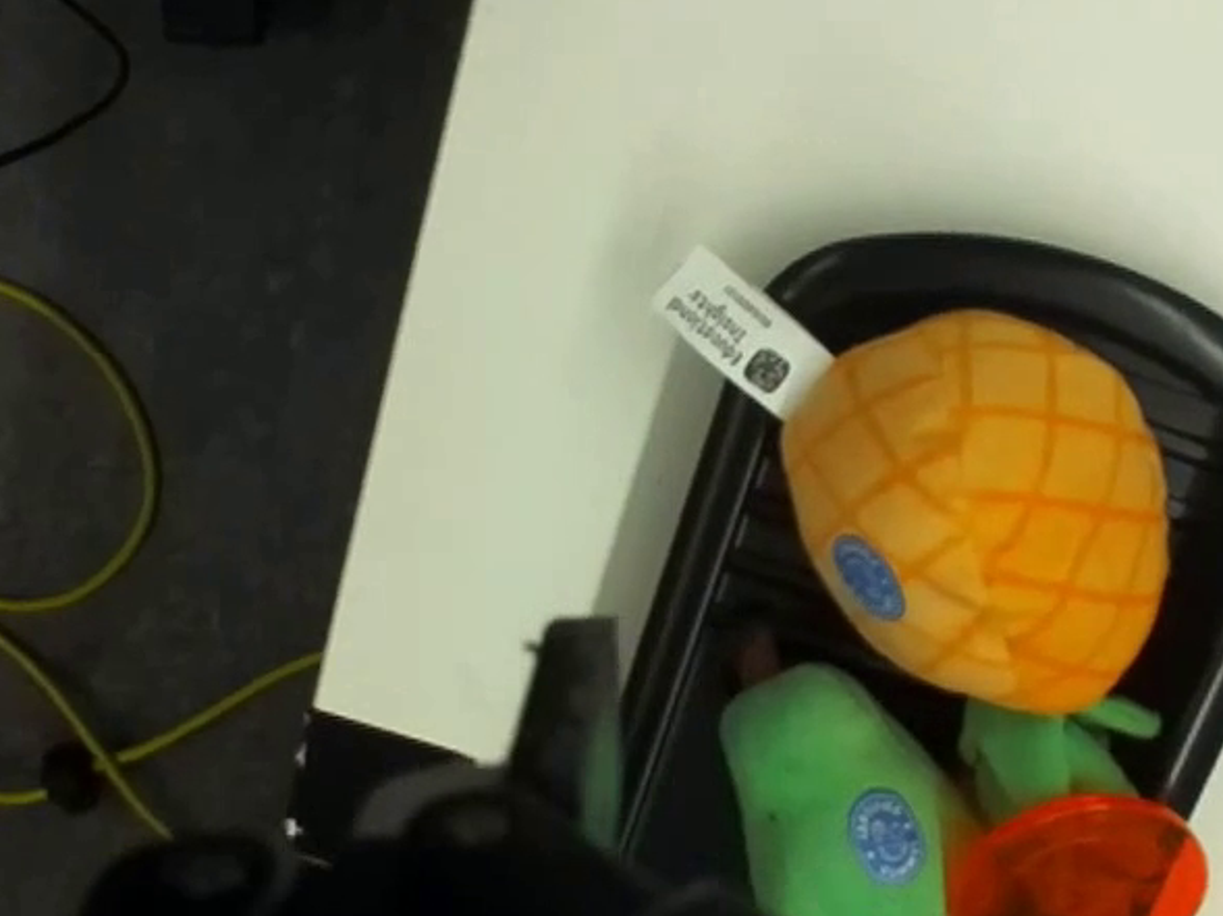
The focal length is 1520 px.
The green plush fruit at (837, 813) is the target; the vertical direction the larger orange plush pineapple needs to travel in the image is down.
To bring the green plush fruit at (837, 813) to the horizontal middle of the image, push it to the left.
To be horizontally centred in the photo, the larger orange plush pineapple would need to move left.
